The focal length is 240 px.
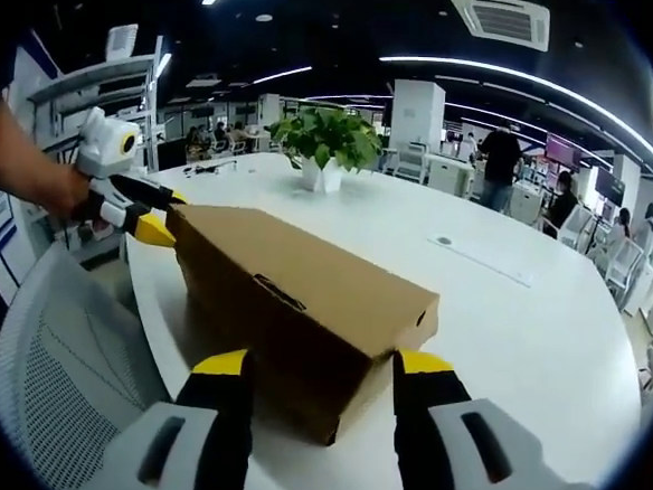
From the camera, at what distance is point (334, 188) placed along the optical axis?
0.831 metres

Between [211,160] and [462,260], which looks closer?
[462,260]

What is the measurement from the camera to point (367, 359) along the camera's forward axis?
9.0 centimetres

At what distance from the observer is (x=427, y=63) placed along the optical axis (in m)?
3.413

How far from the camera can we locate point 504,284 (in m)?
0.379

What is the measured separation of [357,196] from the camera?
0.804 metres

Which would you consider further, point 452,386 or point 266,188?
point 266,188

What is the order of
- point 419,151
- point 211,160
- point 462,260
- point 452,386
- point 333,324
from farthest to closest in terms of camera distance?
1. point 419,151
2. point 211,160
3. point 462,260
4. point 333,324
5. point 452,386

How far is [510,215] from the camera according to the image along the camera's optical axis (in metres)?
2.268

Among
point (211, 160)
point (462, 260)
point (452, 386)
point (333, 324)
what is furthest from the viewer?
point (211, 160)

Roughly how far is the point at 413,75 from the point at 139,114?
18.319 feet

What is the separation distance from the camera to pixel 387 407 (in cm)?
18.7

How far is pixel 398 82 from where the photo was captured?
15.170 feet

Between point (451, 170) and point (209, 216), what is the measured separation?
3.233 m

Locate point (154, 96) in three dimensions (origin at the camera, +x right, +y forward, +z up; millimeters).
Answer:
(-1495, 1343, 1323)

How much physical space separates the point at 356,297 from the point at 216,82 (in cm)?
727.4

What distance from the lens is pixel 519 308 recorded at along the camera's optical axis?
0.313 m

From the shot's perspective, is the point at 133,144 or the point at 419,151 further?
the point at 419,151

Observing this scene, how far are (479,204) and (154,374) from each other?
3132 millimetres

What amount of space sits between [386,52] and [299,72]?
2.429 m

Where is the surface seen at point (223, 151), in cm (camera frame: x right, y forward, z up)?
(-281.6, 566.3, 258.1)

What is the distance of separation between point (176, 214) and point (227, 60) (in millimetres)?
5903

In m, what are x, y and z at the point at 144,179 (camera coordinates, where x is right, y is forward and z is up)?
(-0.247, 0.242, 0.091)
